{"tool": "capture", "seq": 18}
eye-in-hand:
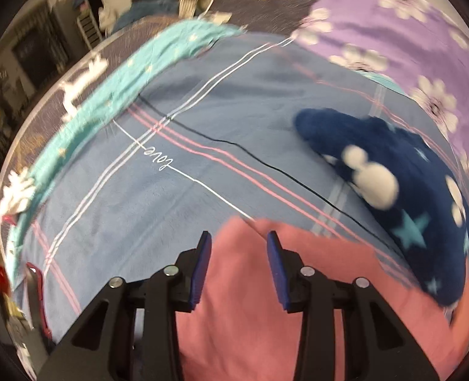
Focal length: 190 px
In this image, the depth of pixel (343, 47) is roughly 42.5 cm.
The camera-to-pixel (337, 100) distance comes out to 31.7 cm.
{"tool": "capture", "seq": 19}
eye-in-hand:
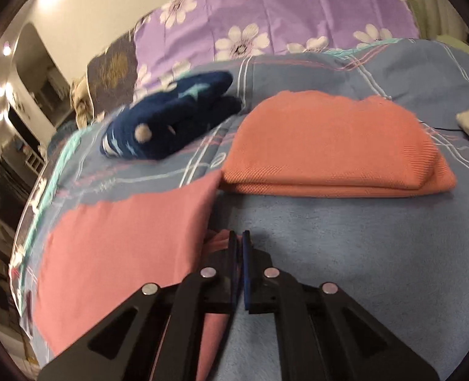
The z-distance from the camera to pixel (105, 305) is 12.4 cm.
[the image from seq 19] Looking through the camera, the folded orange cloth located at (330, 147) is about 12.2 cm away.
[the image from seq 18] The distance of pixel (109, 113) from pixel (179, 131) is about 17.6 cm.
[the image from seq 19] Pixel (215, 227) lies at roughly 14.2 cm from the camera.
